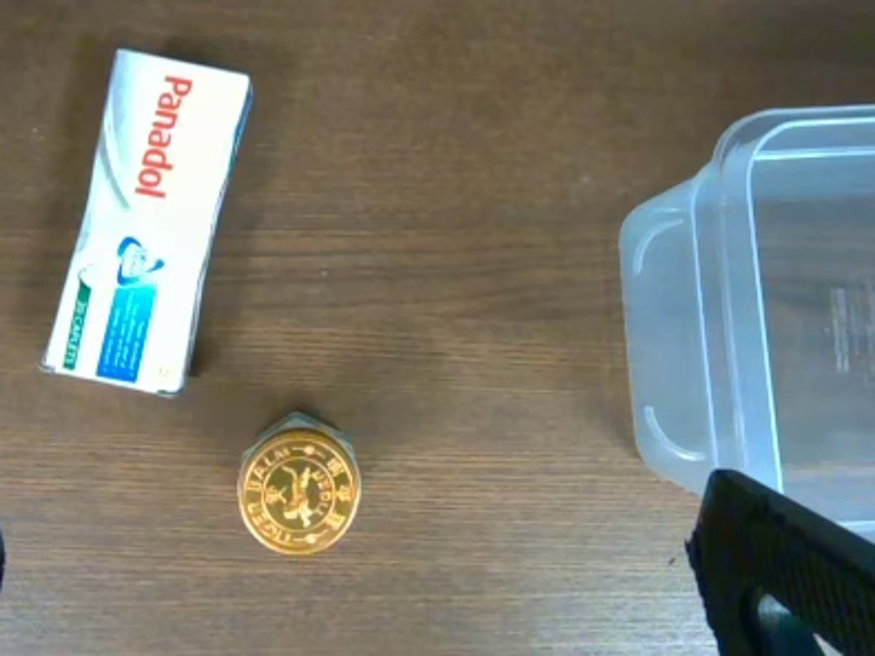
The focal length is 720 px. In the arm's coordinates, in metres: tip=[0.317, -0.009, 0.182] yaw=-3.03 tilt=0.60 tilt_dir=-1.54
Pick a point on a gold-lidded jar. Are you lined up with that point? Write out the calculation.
Gold-lidded jar: pixel (300, 490)
Where the gripper would land if it went straight down: (325, 413)
Gap right in the picture ≈ -0.008 m
Gap up in the picture ≈ -0.021 m
Picture right, in the arm's axes = (cos(yaw), sin(yaw)) = (cos(-3.03), sin(-3.03)) = (-0.994, -0.111)
Picture up, in the arm's axes = (-sin(yaw), cos(yaw)) = (0.111, -0.994)
Move = gap right * picture right + gap up * picture up = -0.008 * (-0.994, -0.111) + (-0.021) * (0.111, -0.994) = (0.006, 0.022) m
Target = tip + move = (0.317, -0.009) + (0.006, 0.022) = (0.323, 0.013) m
Length of the move = sqrt(0.006^2 + 0.022^2) = 0.023 m
Lined up (within 0.02 m)? 0.023 >= 0.02, so no
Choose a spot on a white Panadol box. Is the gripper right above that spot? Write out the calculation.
White Panadol box: pixel (147, 220)
Where the gripper would land if it went straight down: (325, 413)
Gap right in the picture ≈ -0.065 m
Gap up in the picture ≈ 0.069 m
Picture right, in the arm's axes = (cos(yaw), sin(yaw)) = (cos(-3.03), sin(-3.03)) = (-0.994, -0.111)
Picture up, in the arm's axes = (-sin(yaw), cos(yaw)) = (0.111, -0.994)
Move = gap right * picture right + gap up * picture up = -0.065 * (-0.994, -0.111) + 0.069 * (0.111, -0.994) = (0.072, -0.061) m
Target = tip + move = (0.317, -0.009) + (0.072, -0.061) = (0.389, -0.070) m
Length of the move = sqrt(0.072^2 + (-0.061)^2) = 0.094 m
Lined up (within 0.02 m)? 0.094 >= 0.02, so no
